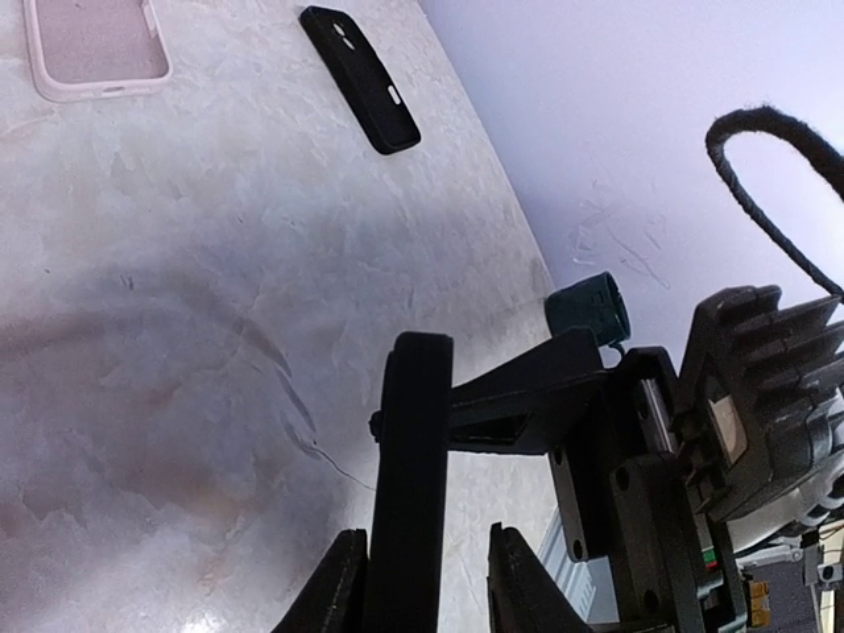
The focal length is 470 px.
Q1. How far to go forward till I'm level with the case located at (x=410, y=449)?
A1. 0.6 cm

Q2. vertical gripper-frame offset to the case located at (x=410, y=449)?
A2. 2.5 cm up

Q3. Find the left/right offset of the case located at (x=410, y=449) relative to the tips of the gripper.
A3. 0.4 cm left

